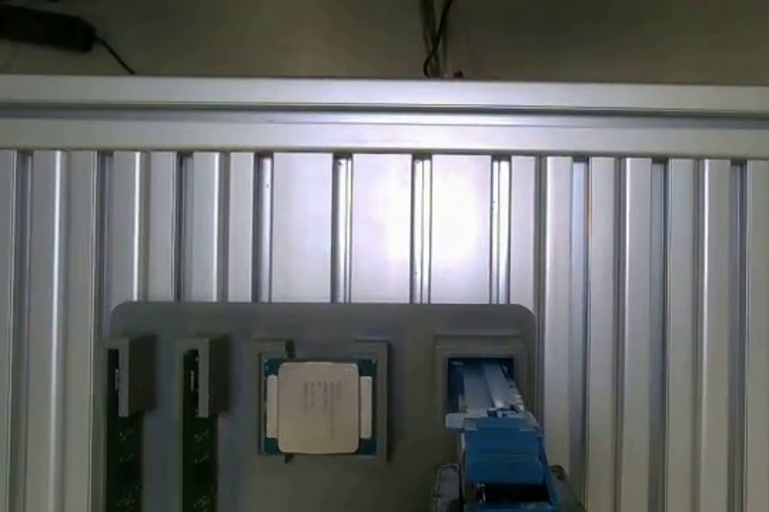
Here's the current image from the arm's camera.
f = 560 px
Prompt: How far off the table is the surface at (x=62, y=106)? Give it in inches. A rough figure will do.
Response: 0

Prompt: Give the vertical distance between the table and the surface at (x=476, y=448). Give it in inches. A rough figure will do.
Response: 6

